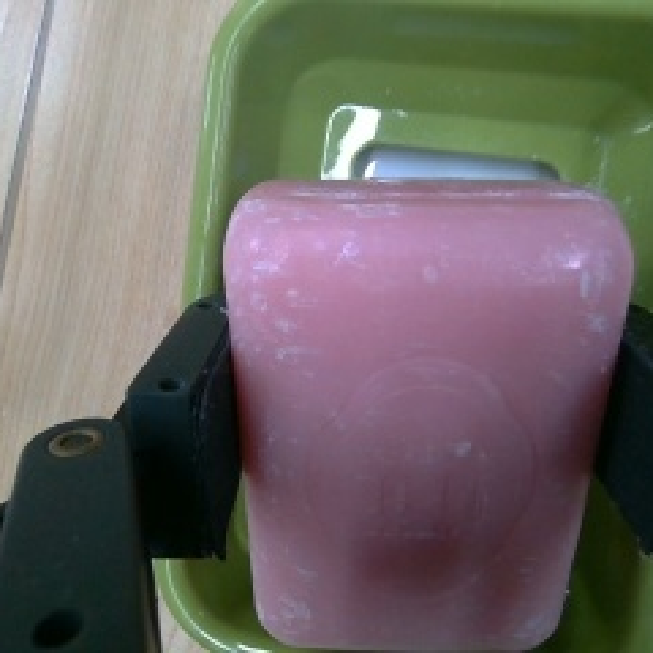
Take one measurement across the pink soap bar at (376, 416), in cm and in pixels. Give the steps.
Actual span ≈ 4.9 cm
Endpoints: (243, 416), (599, 416)
Apparent span = 599 − 243 = 356 px
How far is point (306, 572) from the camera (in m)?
0.085
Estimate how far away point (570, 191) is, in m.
0.076
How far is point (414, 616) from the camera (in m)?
0.087
